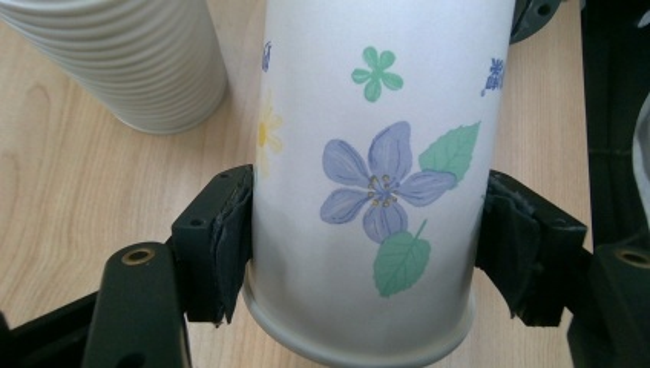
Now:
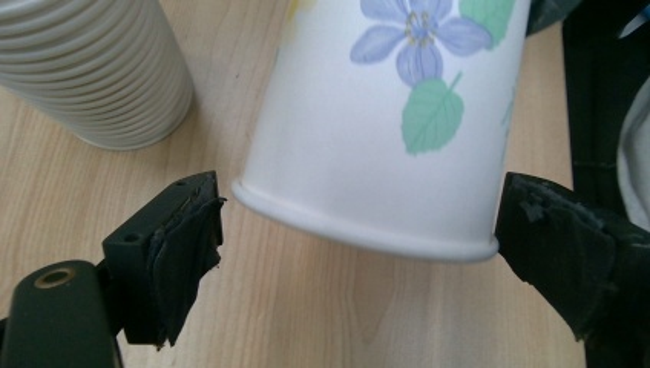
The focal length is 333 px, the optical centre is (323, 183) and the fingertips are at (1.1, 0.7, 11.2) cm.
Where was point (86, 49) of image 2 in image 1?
[135, 43]
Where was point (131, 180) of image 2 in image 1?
[170, 162]
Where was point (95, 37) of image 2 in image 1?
[144, 33]
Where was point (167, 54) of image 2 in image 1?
[207, 48]
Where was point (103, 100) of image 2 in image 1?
[146, 88]
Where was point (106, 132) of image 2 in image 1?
[147, 116]
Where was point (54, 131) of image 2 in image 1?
[100, 114]
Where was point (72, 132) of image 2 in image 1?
[116, 115]
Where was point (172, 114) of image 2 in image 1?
[208, 101]
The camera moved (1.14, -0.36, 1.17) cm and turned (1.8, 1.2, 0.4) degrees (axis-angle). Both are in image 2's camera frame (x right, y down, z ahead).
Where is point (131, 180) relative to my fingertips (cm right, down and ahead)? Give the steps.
Same point in image 1: (170, 162)
Lens distortion: small
Corrected for the turn = (170, 162) rotated by (-1.8, -1.2, -0.4) degrees = (162, 173)
Disparity in x = 162 - 131 = 31 px
Pixels from centre = 162 - 323 = -161 px
Depth = (focal length * move right - pixels from centre * move ahead) / disparity = (333 * 1.14 - (-161) * 1.17) / 31 = (379.62 - (-188.37)) / 31 = 567.99 / 31 = 18.3 cm
Right of the camera ≈ -10.7 cm
Down from the camera ≈ -0.2 cm
From the fingertips = (right, down, depth) - fingertips = (-10.7, -0.2, 18.3) - (1.1, 0.7, 11.2) = (-11.8, -0.9, 7.1) cm
If I closed now, would that point be between the fingertips? no
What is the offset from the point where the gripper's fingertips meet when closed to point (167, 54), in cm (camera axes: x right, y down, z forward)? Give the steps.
Same point in image 1: (207, 48)
Lens distortion: small
Corrected for the turn = (207, 48) rotated by (-1.8, -1.2, -0.4) degrees = (200, 60)
Disparity in x = 200 - 167 = 33 px
Pixels from centre = 200 - 323 = -123 px
Depth = (focal length * move right - pixels from centre * move ahead) / disparity = (333 * 1.14 - (-123) * 1.17) / 33 = (379.62 - (-143.91)) / 33 = 523.53 / 33 = 15.9 cm
Right of the camera = (x - centre x) * depth / focal length = (167 - 323) * 15.9 / 333 = -7.4 cm
Down from the camera = (y - centre y) * depth / focal length = (54 - 183) * 15.9 / 333 = -6.2 cm
From the fingertips = (right, down, depth) - fingertips = (-7.4, -6.2, 15.9) - (1.1, 0.7, 11.2) = (-8.5, -6.9, 4.7) cm
If I closed now, would that point be between the fingertips? no
